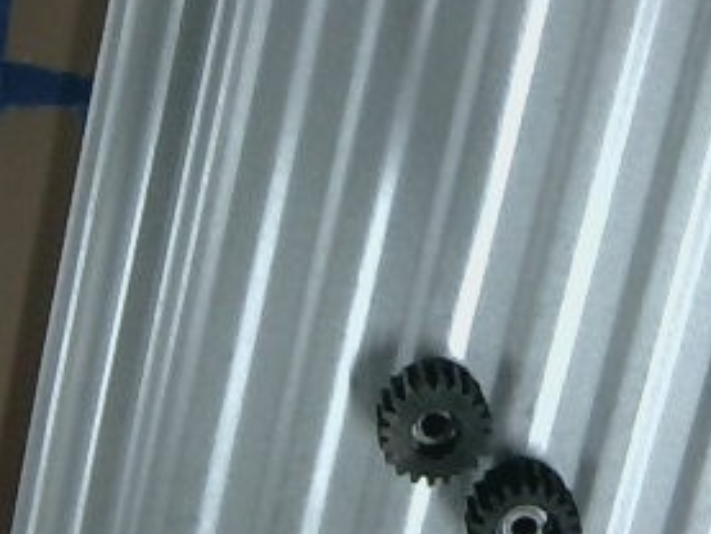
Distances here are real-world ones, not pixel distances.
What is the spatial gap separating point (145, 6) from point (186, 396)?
0.249 feet

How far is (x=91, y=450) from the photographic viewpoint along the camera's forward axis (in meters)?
0.243

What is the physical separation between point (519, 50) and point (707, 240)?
5.2 cm

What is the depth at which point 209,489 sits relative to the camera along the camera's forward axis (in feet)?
0.803

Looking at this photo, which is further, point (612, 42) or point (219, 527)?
point (219, 527)

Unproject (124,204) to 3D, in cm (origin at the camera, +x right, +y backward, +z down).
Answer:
(-4.3, -22.9, -1.2)

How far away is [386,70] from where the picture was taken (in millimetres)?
222

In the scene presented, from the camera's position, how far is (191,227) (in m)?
0.231

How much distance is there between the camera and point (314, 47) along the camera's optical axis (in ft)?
0.727

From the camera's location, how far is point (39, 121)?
229 millimetres

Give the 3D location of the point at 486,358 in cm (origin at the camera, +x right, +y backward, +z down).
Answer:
(2.6, -23.5, 1.8)

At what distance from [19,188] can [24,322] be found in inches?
1.04

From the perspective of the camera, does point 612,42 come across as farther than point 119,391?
No

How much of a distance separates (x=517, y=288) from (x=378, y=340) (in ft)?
0.094

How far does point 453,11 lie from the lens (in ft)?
0.716

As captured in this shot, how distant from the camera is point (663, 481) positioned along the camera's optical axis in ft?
0.783

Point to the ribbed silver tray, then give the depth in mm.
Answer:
(275, 50), 222 mm
